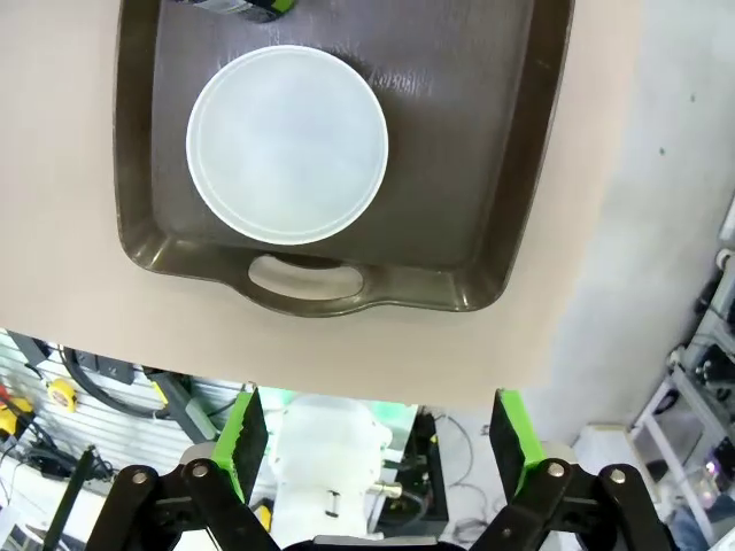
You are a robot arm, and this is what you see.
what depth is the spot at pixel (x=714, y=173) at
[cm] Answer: Depth: 110.7cm.
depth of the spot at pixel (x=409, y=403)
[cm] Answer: I'd say 38.0cm.
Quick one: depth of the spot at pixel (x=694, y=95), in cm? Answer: Maybe 97.9cm.
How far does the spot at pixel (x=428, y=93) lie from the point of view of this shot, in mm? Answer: Its depth is about 246mm.
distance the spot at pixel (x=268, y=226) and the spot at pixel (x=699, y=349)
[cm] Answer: Close to 183.6cm.
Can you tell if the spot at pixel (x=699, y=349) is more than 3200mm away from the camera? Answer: No.
